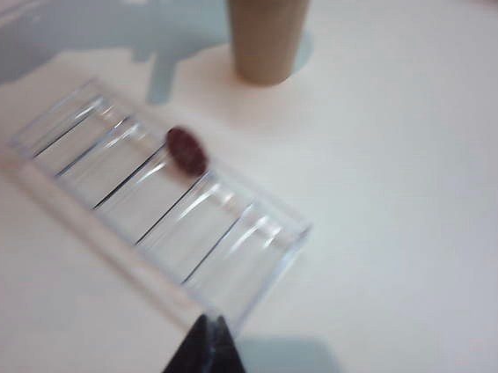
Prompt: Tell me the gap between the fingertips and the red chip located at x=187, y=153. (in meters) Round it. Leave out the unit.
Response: 0.18

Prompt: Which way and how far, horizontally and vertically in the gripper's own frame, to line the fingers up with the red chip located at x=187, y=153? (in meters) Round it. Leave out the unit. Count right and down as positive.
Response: (-0.03, 0.05)

